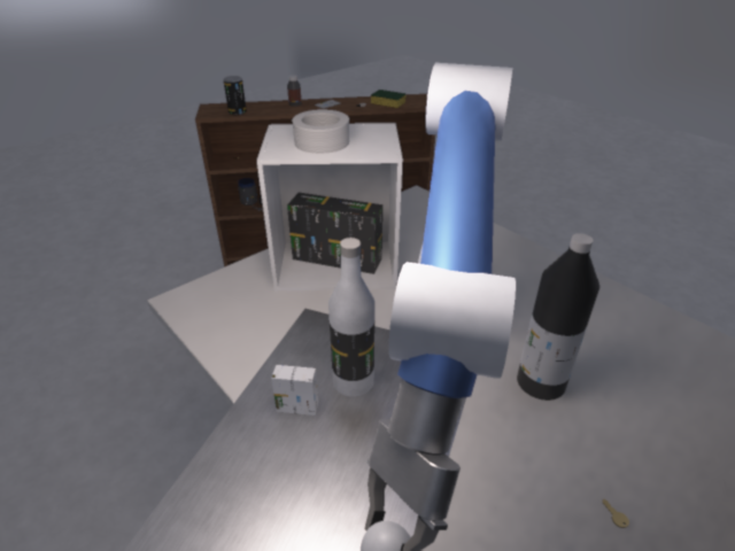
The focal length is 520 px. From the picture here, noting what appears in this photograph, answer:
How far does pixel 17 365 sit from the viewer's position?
2.275 meters

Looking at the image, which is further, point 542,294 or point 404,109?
point 404,109

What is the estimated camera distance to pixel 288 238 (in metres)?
1.315

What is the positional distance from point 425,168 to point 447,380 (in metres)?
1.744

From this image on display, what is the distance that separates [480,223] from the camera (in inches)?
23.05

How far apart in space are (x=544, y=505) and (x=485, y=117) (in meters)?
0.565

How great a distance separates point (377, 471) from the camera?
569mm

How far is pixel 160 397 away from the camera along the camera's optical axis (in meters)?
2.132

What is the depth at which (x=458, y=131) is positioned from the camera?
0.684 meters

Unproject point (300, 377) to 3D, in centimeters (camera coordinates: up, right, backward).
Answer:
(-16.6, -11.0, -85.8)

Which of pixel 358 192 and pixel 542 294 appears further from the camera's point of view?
pixel 358 192

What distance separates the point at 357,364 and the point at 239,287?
0.427m

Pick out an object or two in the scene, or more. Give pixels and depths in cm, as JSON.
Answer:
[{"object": "bottle", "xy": [558, 321], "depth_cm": 82.4}, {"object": "box", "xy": [334, 224], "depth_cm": 116.8}]

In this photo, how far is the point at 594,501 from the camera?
2.546 ft

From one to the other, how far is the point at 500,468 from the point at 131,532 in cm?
140.1

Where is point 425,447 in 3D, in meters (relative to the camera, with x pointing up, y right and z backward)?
(-0.169, 0.057, -0.517)

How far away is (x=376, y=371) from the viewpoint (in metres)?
0.984

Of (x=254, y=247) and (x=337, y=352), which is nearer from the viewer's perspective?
(x=337, y=352)
